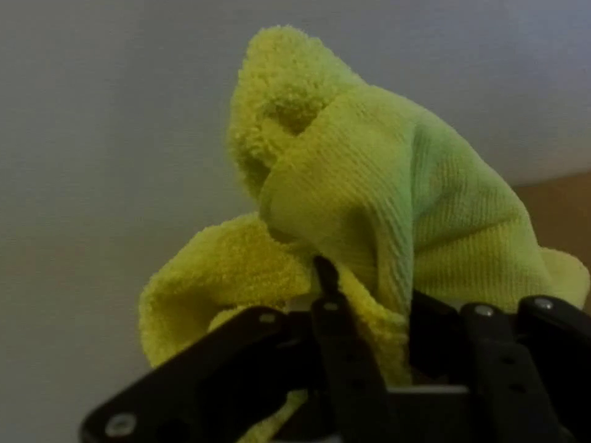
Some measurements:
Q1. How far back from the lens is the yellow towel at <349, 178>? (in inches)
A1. That's 5.3 in.

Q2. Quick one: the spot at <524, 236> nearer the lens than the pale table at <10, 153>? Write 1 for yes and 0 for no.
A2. 1

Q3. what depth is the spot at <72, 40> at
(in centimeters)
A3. Roughly 27.4 cm.

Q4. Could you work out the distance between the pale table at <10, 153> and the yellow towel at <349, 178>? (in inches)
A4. Best guess: 10.4 in.

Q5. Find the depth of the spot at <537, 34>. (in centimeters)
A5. I'd estimate 31.9 cm.

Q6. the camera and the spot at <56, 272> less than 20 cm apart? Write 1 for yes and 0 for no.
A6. 0

